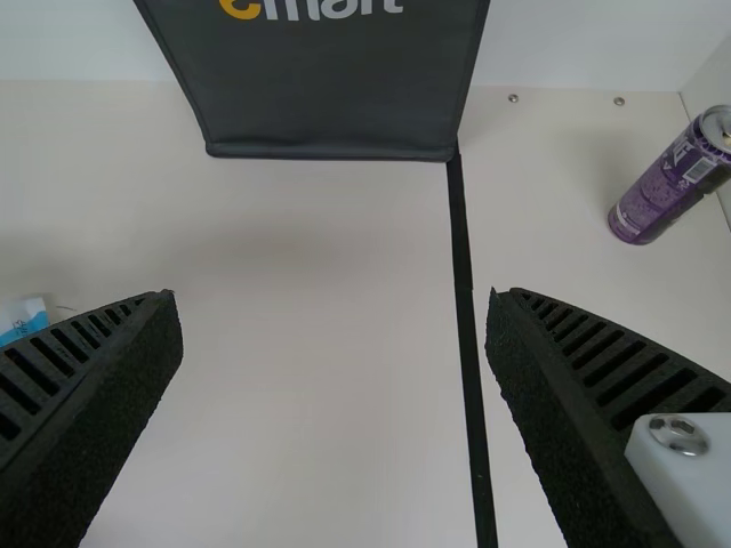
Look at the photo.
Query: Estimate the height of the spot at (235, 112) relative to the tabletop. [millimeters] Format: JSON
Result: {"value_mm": 65}
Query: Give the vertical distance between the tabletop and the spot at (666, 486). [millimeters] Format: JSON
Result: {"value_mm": 369}
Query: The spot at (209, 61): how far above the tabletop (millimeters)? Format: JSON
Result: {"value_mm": 132}
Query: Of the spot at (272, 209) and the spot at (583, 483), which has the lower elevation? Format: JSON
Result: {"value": "spot at (272, 209)"}
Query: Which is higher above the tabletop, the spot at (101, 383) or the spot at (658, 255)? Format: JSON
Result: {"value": "spot at (101, 383)"}
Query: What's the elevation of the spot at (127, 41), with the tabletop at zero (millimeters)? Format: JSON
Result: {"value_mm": 57}
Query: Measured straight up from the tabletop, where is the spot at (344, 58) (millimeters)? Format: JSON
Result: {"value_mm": 138}
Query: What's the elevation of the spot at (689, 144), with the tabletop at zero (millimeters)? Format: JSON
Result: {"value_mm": 139}
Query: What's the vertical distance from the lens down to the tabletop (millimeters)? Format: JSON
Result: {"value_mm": 432}
